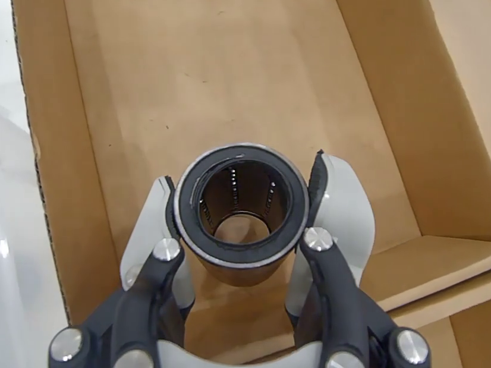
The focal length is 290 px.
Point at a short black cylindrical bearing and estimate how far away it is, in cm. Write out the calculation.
Pixel: (238, 252)
Edges: (196, 254), (289, 161)
Apparent size = √((289 - 196)² + (254 - 161)²) = 132 px
True size ≈ 4.8 cm
Depth = focal length × true size / apparent size = 290 × 4.8 / 132 = 10.5 cm
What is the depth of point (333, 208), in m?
0.100
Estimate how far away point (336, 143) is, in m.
0.202
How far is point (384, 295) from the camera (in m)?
0.127
